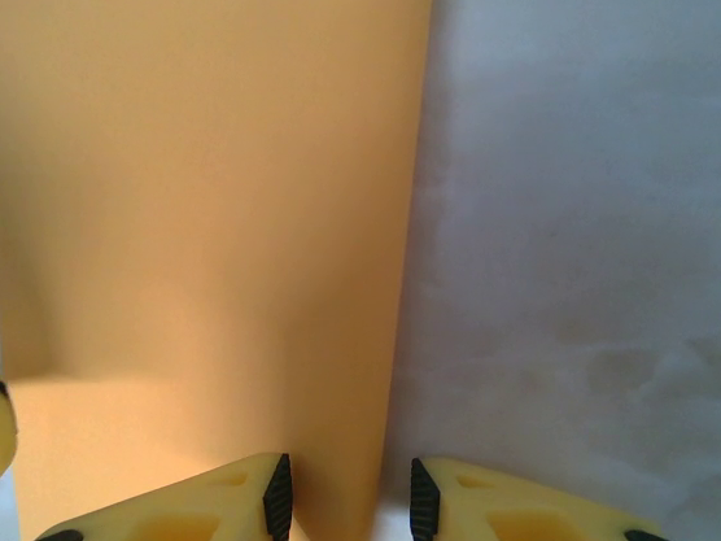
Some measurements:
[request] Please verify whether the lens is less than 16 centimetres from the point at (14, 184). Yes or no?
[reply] yes
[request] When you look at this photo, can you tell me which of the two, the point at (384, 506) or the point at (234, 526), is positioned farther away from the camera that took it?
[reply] the point at (384, 506)
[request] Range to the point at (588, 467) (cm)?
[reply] 8.2 centimetres
